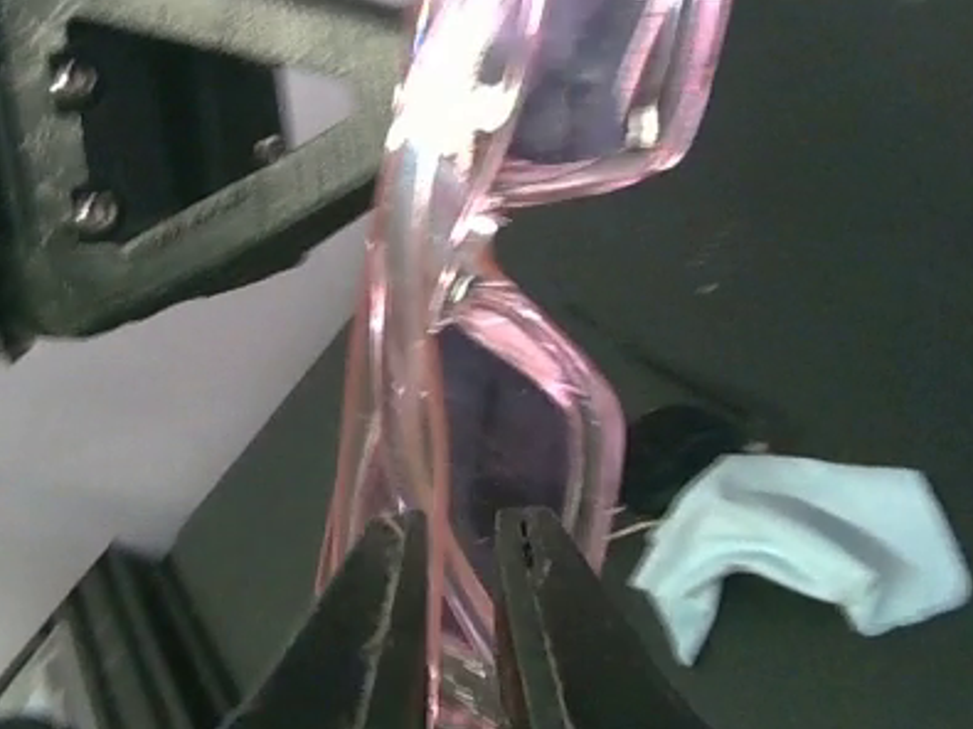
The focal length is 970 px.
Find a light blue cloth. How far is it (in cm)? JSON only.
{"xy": [846, 535], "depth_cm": 35.0}
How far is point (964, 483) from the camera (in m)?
0.35
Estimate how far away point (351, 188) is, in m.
0.14
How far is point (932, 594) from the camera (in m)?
0.33
